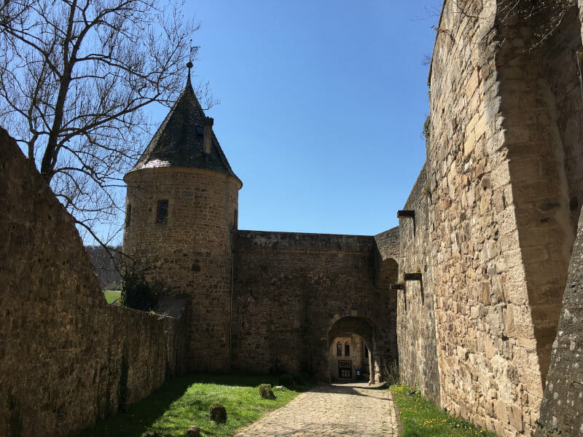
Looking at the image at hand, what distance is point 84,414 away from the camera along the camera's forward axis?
6.36 meters

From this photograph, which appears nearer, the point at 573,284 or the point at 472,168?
the point at 573,284

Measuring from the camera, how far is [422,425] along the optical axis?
630 centimetres

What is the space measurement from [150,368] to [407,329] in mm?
6864

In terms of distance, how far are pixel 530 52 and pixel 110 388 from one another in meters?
7.45

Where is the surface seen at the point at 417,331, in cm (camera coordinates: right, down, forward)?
(305, 274, 1102)

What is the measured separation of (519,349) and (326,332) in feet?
48.7

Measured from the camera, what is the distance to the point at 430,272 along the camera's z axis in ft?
30.8

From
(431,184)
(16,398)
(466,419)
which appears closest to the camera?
(16,398)

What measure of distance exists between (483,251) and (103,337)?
5.73m

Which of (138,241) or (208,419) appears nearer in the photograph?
(208,419)

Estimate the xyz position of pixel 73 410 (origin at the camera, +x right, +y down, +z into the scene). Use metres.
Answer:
(-2.88, 2.54, 6.04)

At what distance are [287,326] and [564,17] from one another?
51.2ft

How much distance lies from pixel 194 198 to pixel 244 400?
839cm

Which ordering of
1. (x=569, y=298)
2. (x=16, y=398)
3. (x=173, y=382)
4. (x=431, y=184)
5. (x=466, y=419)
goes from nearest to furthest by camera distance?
(x=569, y=298)
(x=16, y=398)
(x=466, y=419)
(x=431, y=184)
(x=173, y=382)

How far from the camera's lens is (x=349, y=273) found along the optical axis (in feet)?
61.8

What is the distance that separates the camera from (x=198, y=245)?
1652cm

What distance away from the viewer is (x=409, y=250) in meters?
12.6

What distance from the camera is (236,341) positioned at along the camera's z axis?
17.4 meters

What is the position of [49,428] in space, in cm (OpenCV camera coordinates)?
(-285, 248, 537)

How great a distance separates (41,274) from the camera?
5301 mm

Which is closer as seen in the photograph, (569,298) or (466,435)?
(569,298)

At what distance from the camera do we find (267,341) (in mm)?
17641
